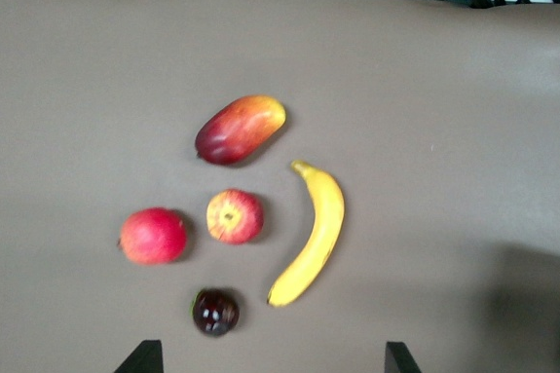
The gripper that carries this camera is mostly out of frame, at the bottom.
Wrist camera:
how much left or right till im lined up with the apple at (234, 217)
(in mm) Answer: 65 mm to the left
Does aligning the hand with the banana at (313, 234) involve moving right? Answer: Yes
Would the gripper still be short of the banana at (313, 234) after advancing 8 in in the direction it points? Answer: Yes
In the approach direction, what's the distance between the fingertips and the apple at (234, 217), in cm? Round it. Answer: 29 cm
